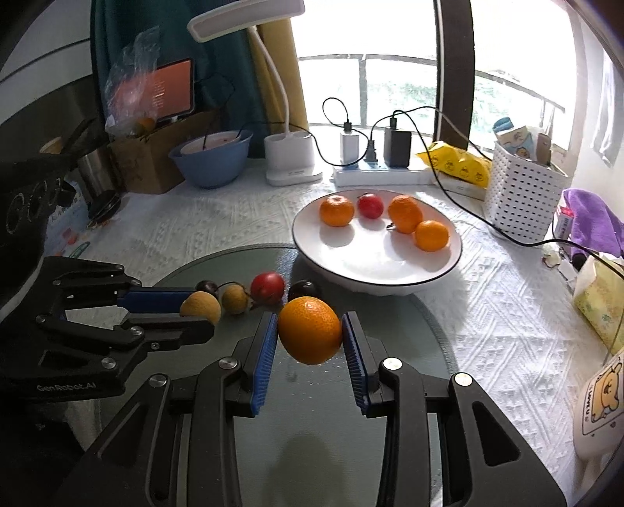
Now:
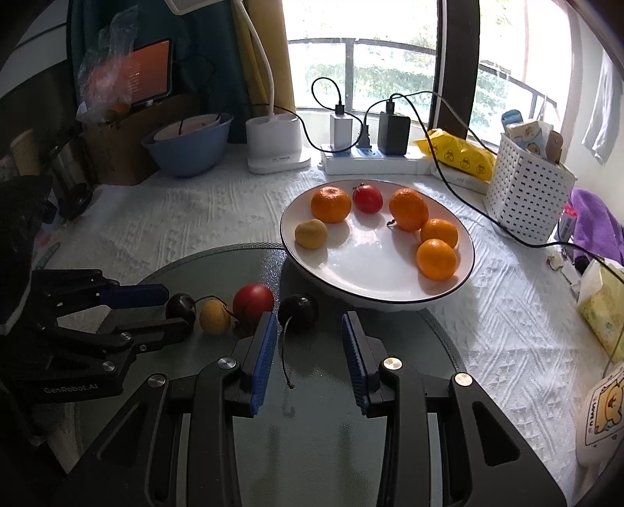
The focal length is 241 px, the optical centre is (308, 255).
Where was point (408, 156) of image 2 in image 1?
[410, 168]
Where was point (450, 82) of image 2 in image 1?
[450, 96]
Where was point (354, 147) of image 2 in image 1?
[361, 161]
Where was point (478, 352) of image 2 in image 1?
[465, 336]
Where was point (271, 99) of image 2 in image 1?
[286, 118]
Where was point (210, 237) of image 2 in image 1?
[232, 238]
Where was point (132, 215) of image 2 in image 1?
[160, 219]
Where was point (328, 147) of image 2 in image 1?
[338, 161]
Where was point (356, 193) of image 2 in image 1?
[360, 201]
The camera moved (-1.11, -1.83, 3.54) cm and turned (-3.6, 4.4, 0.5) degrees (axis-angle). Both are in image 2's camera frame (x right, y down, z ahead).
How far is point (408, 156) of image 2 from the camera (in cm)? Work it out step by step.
Same point in image 1: (410, 168)
Lens distortion: too large to triangulate
Estimated depth ≈ 33.8 cm
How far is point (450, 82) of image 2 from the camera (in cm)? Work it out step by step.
Same point in image 1: (450, 96)
Lens distortion: too large to triangulate
Estimated depth ≈ 28.3 cm
